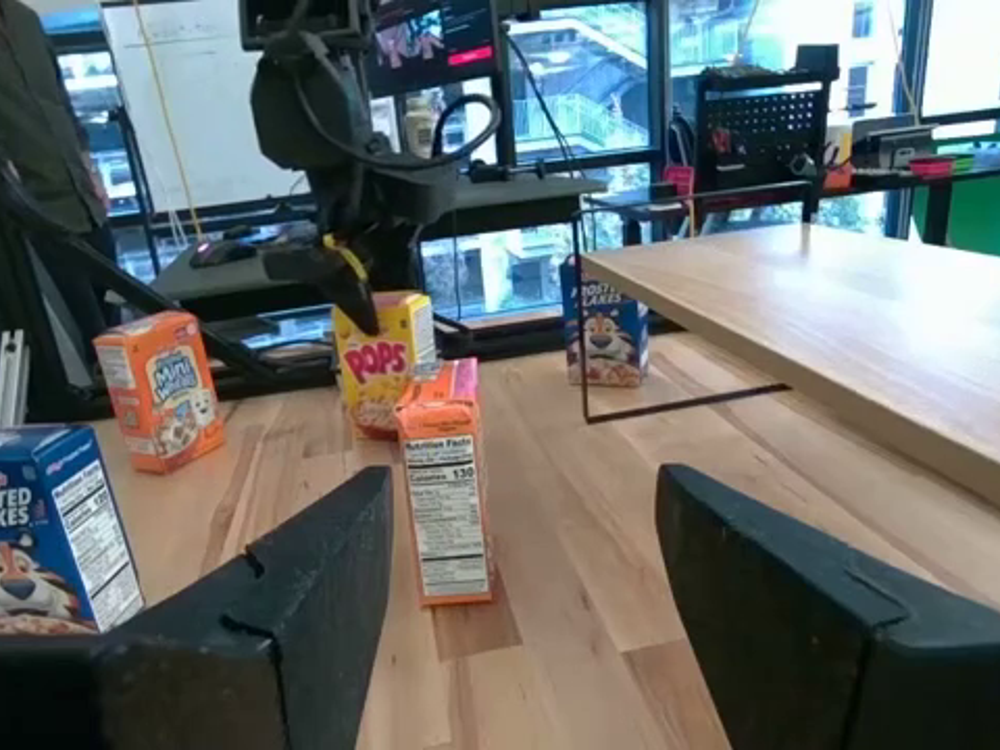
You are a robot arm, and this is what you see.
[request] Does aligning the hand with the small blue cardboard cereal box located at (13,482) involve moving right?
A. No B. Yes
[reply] A
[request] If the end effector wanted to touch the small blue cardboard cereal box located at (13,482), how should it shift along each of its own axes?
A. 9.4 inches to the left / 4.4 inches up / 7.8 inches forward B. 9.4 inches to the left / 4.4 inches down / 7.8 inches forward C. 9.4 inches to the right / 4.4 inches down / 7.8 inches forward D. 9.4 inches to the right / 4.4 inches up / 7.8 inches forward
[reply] B
